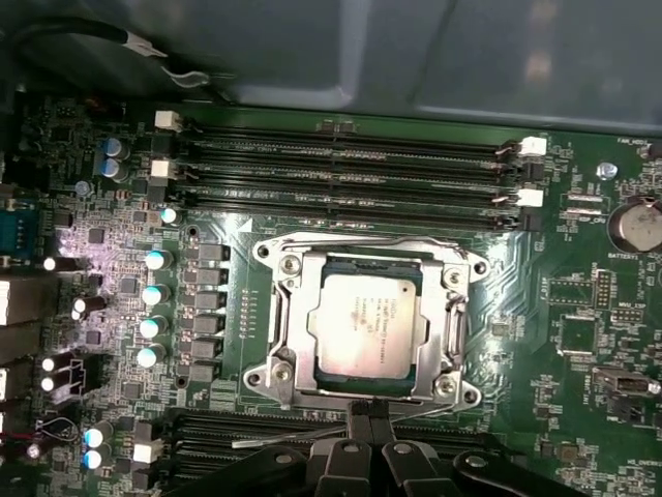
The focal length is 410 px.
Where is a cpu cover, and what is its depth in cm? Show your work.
Location: (286, 311)
Edges: (270, 318), (466, 330)
Apparent size = √((466 - 270)² + (330 - 318)²) = 196 px
Actual size ≈ 8.3 cm
Distance = focal length × actual size / apparent size = 410 × 8.3 / 196 = 17.4 cm
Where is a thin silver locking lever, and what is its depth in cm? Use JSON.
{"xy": [249, 443], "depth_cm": 17.1}
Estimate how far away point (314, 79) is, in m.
0.162
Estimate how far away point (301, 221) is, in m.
0.179
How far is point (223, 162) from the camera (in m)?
0.177
